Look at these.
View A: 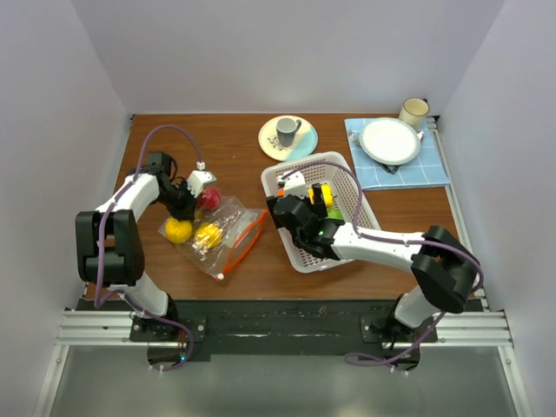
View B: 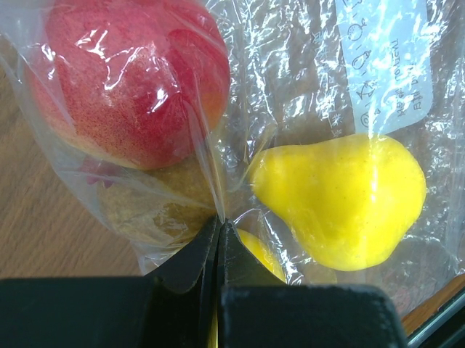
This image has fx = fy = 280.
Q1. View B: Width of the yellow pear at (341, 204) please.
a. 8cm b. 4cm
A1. a. 8cm

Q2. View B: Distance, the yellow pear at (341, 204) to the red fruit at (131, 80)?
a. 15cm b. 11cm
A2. b. 11cm

